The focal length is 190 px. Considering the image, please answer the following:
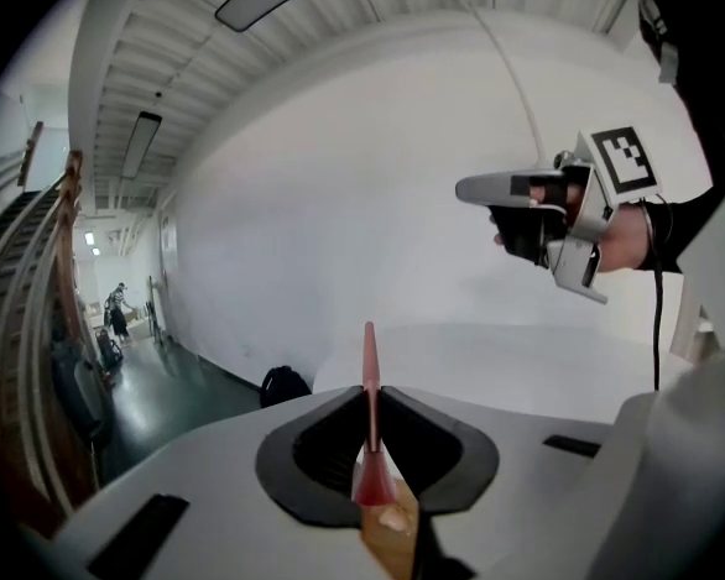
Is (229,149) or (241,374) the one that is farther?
(241,374)

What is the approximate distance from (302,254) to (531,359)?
39.29 inches

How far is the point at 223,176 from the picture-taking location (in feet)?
3.609

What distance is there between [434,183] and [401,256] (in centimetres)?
31.1

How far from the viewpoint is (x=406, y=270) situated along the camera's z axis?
72.1 cm

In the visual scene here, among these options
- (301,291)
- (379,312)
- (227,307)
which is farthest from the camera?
(227,307)

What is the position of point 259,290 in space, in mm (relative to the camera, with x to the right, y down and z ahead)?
(-639, -3, 1076)

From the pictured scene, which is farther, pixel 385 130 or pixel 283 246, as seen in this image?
pixel 283 246

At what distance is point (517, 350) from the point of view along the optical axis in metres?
0.439

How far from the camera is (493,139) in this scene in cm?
49.8

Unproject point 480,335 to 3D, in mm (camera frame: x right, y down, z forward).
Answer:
(406, 157, 561)

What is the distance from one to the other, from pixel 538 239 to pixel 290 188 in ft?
3.392

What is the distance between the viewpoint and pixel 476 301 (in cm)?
63.4

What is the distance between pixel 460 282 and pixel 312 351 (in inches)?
32.31

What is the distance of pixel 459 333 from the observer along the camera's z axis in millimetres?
597

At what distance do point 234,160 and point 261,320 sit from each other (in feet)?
3.793

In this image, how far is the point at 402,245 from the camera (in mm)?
710

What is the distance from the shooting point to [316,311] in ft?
3.030

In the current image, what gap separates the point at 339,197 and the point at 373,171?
0.599 feet

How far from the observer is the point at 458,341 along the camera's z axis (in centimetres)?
54.2

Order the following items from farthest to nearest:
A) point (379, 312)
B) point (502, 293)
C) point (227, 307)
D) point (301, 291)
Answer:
point (227, 307) > point (301, 291) > point (379, 312) > point (502, 293)

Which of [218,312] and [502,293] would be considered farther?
[218,312]

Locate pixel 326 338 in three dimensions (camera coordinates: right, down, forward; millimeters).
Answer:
(-189, 248, 931)
